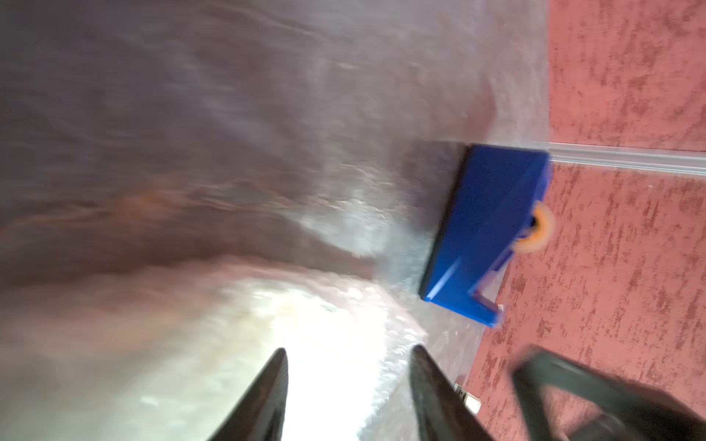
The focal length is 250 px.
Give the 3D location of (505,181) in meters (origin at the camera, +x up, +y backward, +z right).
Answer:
(0.030, -0.215, 0.134)

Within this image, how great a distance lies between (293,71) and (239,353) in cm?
11.6

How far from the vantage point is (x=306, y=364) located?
0.146m

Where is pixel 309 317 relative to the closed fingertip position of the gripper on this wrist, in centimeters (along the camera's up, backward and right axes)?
(-0.2, -4.3, -2.3)

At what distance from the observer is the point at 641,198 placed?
549 mm

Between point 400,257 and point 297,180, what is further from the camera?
point 400,257

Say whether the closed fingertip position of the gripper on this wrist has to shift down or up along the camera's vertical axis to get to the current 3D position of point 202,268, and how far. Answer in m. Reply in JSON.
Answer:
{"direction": "up", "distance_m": 0.033}

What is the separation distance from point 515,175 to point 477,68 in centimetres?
9.4

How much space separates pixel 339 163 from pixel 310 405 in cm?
14.6

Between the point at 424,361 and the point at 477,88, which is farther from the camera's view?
the point at 477,88

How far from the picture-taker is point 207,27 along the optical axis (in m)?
0.075

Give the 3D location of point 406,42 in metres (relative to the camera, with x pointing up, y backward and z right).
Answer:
(0.095, -0.142, 0.032)

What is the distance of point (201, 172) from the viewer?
0.083 m

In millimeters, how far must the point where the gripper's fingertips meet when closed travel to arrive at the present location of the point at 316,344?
61

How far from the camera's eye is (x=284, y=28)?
9.1 cm

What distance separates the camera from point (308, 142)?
111 millimetres

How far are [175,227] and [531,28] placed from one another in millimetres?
413

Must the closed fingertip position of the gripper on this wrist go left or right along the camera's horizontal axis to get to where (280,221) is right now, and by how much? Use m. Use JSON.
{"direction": "left", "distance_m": 0.032}

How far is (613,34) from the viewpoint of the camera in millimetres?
345

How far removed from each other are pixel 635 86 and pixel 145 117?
2.137 feet

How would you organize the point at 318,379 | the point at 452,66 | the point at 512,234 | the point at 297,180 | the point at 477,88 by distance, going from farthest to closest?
the point at 477,88 → the point at 512,234 → the point at 452,66 → the point at 318,379 → the point at 297,180

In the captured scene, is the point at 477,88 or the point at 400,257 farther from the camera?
the point at 477,88

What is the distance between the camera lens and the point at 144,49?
0.066 metres

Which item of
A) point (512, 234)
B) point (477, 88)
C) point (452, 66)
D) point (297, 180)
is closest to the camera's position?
point (297, 180)

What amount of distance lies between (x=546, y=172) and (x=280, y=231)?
0.218 metres

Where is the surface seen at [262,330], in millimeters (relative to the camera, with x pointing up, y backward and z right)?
(-50, -117, -42)

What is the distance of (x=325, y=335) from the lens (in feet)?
0.500
